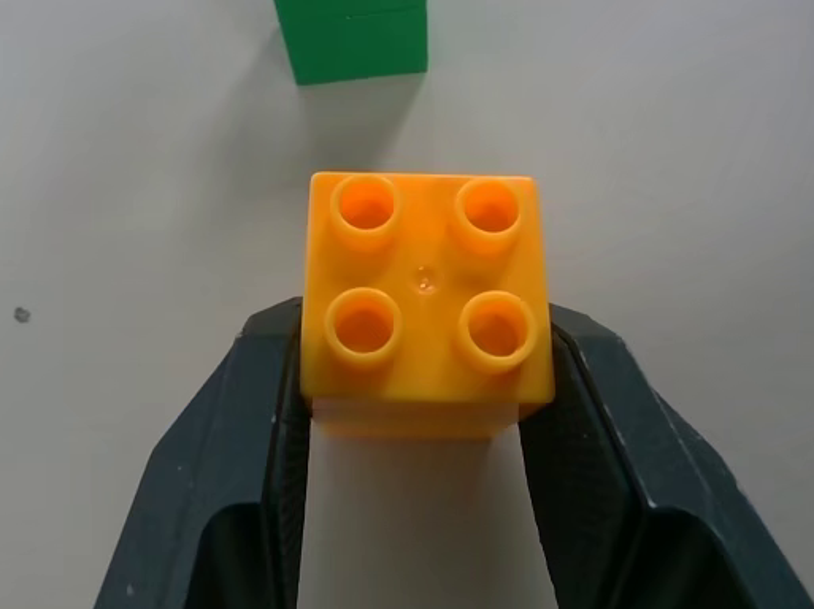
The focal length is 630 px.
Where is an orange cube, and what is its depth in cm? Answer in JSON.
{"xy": [426, 327], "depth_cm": 8.0}
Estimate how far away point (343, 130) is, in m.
0.149
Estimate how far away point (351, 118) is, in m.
0.150
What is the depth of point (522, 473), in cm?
9.2
